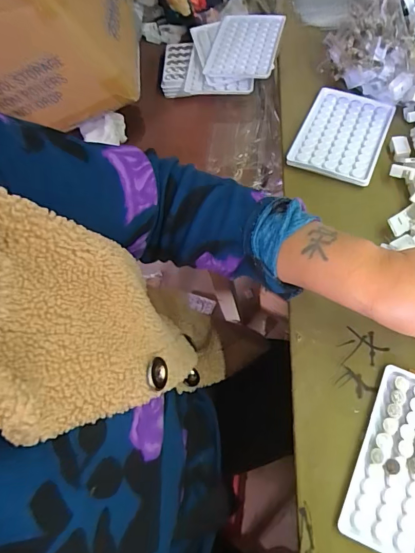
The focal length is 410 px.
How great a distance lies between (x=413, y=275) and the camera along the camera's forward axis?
266 mm

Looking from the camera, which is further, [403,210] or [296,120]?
[296,120]

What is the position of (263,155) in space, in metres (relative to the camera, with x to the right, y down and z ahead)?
(0.076, -0.157, 0.514)

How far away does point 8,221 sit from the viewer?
0.730 ft

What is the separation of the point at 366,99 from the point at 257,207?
26.2 cm

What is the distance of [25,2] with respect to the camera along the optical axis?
38.3 centimetres

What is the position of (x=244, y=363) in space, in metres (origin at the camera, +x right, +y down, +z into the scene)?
(0.052, 0.111, 0.528)

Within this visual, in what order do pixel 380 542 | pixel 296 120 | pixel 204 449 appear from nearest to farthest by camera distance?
pixel 380 542 → pixel 204 449 → pixel 296 120

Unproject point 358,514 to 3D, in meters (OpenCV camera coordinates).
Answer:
(0.113, 0.175, 0.292)

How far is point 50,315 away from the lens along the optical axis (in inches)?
10.23

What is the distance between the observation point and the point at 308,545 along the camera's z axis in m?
0.29

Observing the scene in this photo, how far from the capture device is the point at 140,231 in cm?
34.7

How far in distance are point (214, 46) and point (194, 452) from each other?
0.52 metres

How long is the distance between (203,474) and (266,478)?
0.61 meters

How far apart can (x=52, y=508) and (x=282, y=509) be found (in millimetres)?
813

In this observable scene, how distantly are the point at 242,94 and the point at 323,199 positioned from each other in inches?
8.37

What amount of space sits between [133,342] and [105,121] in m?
0.35

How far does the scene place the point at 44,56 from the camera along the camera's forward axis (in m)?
0.43

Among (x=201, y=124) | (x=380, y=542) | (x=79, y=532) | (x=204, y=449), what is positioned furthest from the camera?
(x=201, y=124)

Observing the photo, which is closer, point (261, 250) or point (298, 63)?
point (261, 250)

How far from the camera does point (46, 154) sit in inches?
11.05

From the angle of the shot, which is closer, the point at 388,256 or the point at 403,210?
the point at 388,256

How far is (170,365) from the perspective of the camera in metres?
0.34
